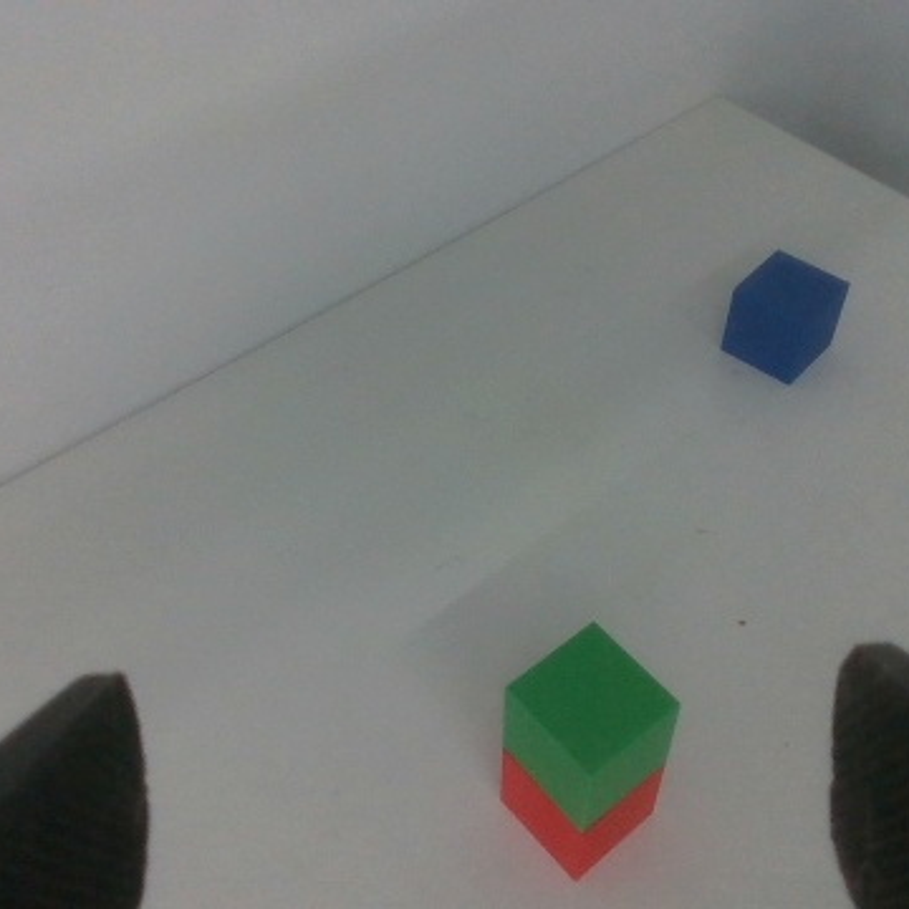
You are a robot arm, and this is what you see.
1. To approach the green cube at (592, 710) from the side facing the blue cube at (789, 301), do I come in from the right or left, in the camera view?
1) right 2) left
1)
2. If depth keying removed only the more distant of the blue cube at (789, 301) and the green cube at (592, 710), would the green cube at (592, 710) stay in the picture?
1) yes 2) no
1)
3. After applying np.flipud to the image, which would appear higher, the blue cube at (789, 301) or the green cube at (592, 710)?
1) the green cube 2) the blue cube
1)
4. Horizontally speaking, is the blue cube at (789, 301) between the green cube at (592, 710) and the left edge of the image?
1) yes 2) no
2)
